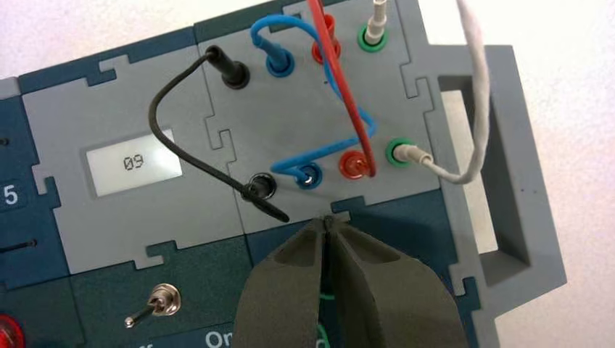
Does the spot at (542, 267) or the spot at (582, 137) sit farther from the camera? Reply in plain English.
Comparing the spot at (542, 267) with the spot at (582, 137), the object at greater depth is the spot at (582, 137).
Work out how far the spot at (276, 119) is from the camera's viewpoint. I need it in cm. Reply in plain English.
The distance from the camera to the spot at (276, 119) comes out to 15.4 centimetres.
Could you estimate how far the spot at (262, 169) is from the camera, in cm? Reply in plain English.
The spot at (262, 169) has a depth from the camera of 15.5 centimetres.
